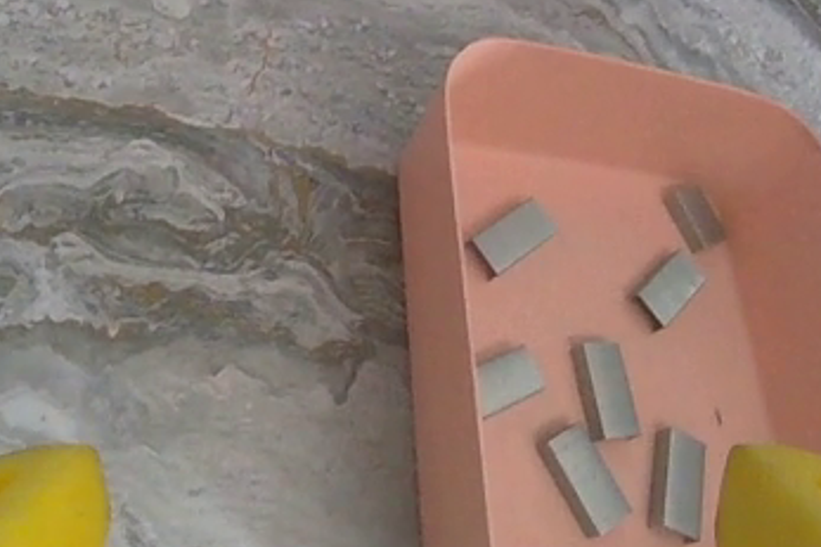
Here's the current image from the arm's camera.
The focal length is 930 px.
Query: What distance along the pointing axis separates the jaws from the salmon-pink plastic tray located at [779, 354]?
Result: ~0.155 m
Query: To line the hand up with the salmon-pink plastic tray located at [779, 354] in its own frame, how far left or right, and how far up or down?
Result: Right 0.110 m, then down 0.102 m
